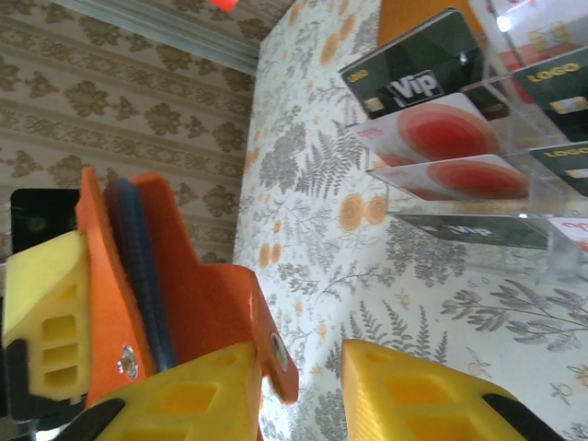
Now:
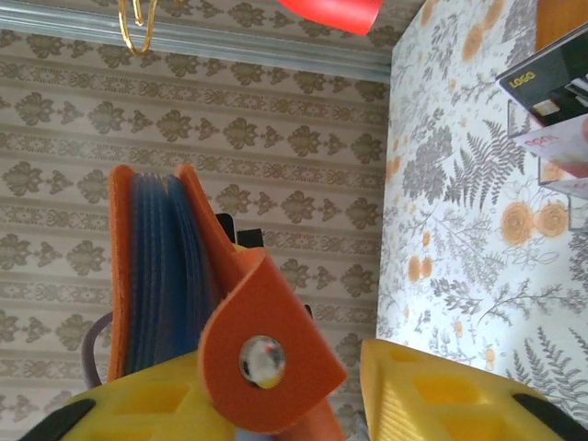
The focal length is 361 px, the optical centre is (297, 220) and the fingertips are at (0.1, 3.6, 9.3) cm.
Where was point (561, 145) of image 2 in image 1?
[383, 139]
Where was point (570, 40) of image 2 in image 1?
[391, 46]
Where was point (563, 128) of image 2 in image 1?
[384, 122]
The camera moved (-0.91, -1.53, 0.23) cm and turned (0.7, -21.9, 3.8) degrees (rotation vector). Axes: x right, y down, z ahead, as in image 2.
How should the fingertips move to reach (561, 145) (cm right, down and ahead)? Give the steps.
Match in image 1: (383, 139)
Lens distortion: small
With the camera's turn undone = (383, 139) rotated by (-0.7, 21.9, -3.8) degrees = (545, 117)
Disparity in y = 117 - 145 = -28 px
Pixels from centre = 117 - 220 = -103 px
Depth = (focal length * move down - pixels from centre * move ahead) / disparity = (361 * (-1.53) - (-103) * 0.23) / (-28) = (-552.33 - (-23.69)) / (-28) = -528.64 / (-28) = 18.9 cm
Right of the camera: about 14.1 cm
Down from the camera: about -4.0 cm
From the fingertips = (right, down, depth) - fingertips = (14.1, -4.0, 18.9) - (0.1, 3.6, 9.3) = (14.0, -7.6, 9.6) cm
Between the fingers? no
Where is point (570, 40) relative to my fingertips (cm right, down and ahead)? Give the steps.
Match in image 1: (391, 46)
Lens distortion: small
With the camera's turn undone = (391, 46) rotated by (-0.7, 21.9, -3.8) degrees = (547, 6)
Disparity in y = 6 - 40 = -34 px
Pixels from centre = 6 - 220 = -214 px
Depth = (focal length * move down - pixels from centre * move ahead) / disparity = (361 * (-1.53) - (-214) * 0.23) / (-34) = (-552.33 - (-49.22)) / (-34) = -503.11 / (-34) = 14.8 cm
Right of the camera: about 11.4 cm
Down from the camera: about -7.5 cm
From the fingertips = (right, down, depth) - fingertips = (11.4, -7.5, 14.8) - (0.1, 3.6, 9.3) = (11.3, -11.1, 5.5) cm
Between the fingers? no
